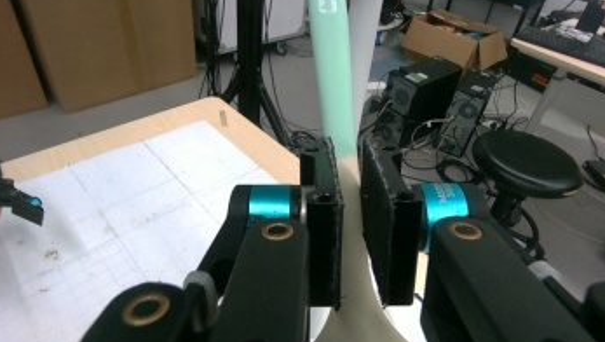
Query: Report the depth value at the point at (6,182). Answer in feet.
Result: 1.5
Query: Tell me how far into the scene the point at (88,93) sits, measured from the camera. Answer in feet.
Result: 6.1
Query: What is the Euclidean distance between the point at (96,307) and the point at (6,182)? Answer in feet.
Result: 0.6
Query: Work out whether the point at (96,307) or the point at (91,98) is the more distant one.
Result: point at (91,98)
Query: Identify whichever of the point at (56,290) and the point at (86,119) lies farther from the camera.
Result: point at (86,119)
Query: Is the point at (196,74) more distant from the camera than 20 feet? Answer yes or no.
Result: no
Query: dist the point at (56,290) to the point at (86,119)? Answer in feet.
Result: 5.3
